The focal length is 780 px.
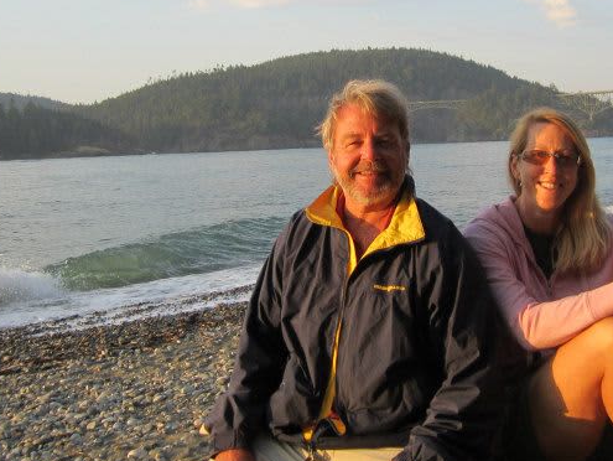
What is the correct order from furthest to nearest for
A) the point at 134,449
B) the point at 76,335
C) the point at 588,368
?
the point at 76,335
the point at 134,449
the point at 588,368

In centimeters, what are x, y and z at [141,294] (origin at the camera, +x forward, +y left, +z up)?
(1641, 330, -126)

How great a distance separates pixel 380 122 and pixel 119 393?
6.07m

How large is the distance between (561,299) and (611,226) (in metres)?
0.68

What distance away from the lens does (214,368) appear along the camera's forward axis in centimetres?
901

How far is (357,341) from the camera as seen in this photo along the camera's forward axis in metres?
2.83

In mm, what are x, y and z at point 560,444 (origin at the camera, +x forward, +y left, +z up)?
(2874, -930, -778)

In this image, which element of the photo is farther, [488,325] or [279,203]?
[279,203]

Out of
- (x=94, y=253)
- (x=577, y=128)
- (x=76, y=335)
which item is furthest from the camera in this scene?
(x=94, y=253)

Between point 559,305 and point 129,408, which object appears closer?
point 559,305

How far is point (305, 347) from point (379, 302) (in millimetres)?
328

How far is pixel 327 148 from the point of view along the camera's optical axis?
3.03 m

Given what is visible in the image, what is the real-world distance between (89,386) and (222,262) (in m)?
12.2

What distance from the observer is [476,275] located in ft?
9.21

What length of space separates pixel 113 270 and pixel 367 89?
18.1 meters

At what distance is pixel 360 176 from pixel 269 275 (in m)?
0.53

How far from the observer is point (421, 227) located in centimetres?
280

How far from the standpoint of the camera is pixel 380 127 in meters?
2.99

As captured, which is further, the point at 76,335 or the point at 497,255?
the point at 76,335

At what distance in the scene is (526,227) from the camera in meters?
3.35

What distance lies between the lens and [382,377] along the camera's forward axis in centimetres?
280

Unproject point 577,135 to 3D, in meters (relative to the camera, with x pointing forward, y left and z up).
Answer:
(3.19, -1.15, 0.40)

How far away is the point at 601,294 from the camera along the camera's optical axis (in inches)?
104
